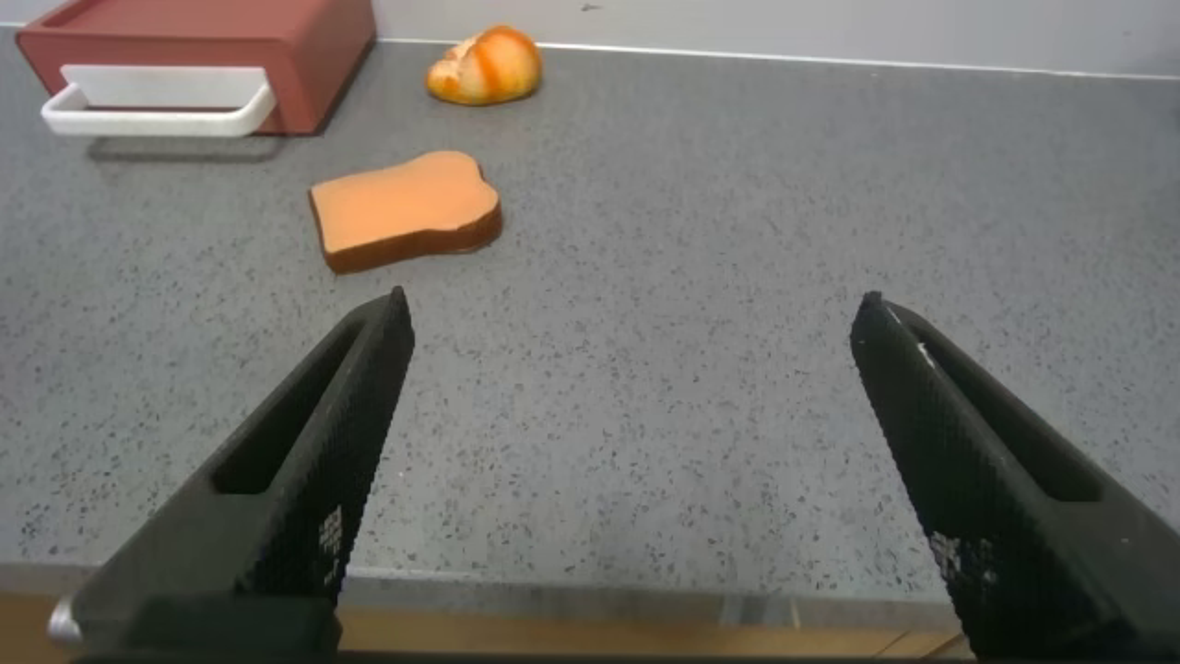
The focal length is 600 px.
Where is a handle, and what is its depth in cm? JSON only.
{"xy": [107, 85], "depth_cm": 44.5}
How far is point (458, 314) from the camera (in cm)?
35.7
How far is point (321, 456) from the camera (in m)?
0.08
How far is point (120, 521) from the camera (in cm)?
26.4
